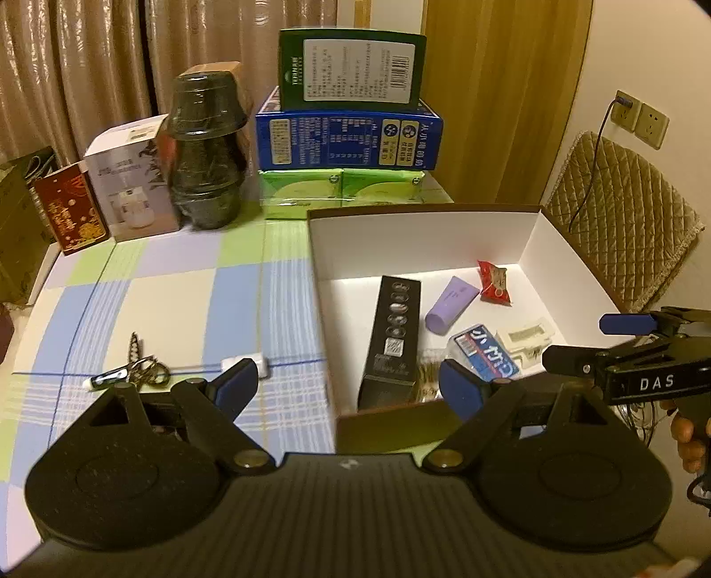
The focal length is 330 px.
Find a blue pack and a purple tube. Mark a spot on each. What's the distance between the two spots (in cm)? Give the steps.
Blue pack: pixel (485, 351), depth ~ 34.3 cm
Purple tube: pixel (451, 305), depth ~ 39.7 cm
Difference across the image ~ 5.5 cm
Depth difference = 39.7 - 34.3 = 5.4 cm
Distance = sqrt(difference across the image**2 + depth difference**2) = sqrt(5.5**2 + 5.4**2) = 7.7 cm
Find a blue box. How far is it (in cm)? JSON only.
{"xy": [349, 140], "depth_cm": 45.7}
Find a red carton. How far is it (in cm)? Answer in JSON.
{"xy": [71, 211], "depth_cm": 40.9}
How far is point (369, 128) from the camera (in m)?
0.45
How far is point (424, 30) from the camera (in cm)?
49.9
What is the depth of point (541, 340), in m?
0.36
